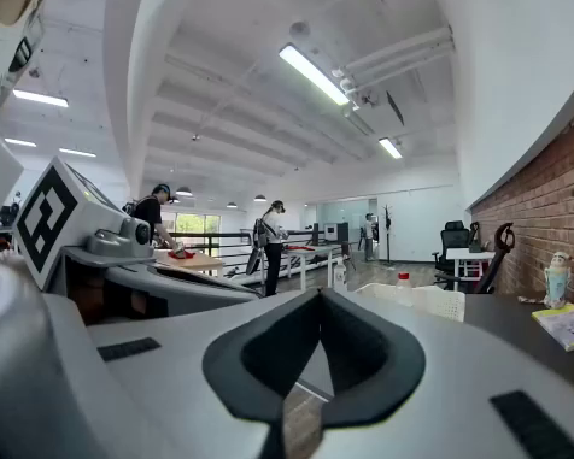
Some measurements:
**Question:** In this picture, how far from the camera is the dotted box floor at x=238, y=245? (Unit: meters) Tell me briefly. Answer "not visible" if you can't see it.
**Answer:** not visible

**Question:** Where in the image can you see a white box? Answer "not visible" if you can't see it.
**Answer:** x=431, y=304

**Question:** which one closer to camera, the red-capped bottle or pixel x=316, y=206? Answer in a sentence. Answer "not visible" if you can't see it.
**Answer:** Of the red-capped bottle and pixel x=316, y=206, the lower depth value goes to the red-capped bottle.

